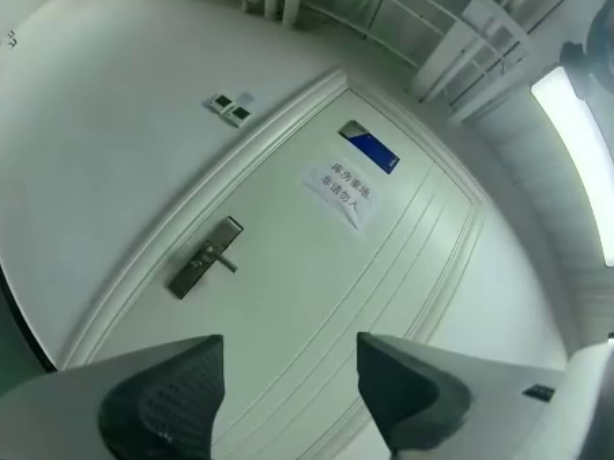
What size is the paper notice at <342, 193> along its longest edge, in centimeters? approx. 28.4 centimeters
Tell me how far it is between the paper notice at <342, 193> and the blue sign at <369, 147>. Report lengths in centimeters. approx. 27.0 centimeters
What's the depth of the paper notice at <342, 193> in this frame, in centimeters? approx. 77.2 centimeters
